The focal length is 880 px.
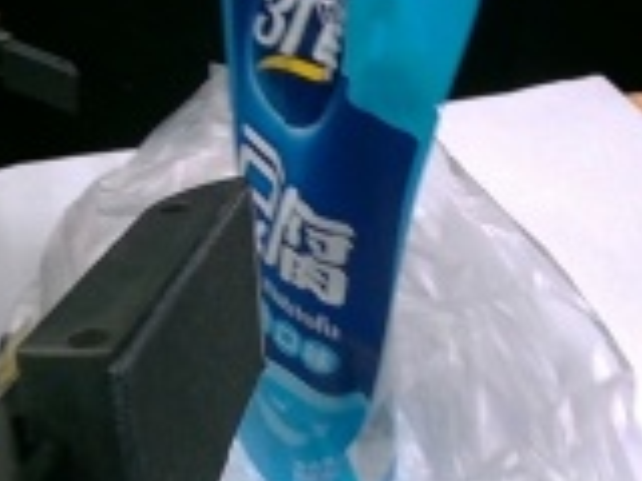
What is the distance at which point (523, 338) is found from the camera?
384mm

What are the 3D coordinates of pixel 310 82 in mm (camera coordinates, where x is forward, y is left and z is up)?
(308, 3, 56)

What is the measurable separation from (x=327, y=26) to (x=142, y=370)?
24.7cm

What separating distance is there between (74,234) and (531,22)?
49.69 inches

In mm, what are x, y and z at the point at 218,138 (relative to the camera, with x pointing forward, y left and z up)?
(449, 50, 52)

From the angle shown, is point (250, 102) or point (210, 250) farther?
point (250, 102)

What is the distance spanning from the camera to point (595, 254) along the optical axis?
522 mm

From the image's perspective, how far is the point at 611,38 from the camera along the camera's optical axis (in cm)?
157.9

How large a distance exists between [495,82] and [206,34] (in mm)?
541

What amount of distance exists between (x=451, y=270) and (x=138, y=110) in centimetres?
103.9

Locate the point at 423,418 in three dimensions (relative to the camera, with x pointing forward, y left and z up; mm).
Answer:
(407, -48, -82)

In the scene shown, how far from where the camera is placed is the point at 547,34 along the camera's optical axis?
1534 millimetres

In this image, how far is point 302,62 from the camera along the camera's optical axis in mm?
310

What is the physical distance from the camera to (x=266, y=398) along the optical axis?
1.181 ft

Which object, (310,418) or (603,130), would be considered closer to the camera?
(310,418)

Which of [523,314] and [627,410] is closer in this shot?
[627,410]

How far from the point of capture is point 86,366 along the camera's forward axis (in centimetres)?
7.0

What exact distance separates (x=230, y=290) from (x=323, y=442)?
0.273m

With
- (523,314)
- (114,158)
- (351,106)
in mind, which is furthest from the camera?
(114,158)

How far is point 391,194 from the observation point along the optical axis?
269 millimetres

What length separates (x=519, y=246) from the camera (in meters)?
0.398

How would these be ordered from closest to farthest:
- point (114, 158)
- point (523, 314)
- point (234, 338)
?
1. point (234, 338)
2. point (523, 314)
3. point (114, 158)

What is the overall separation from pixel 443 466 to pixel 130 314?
0.340 metres
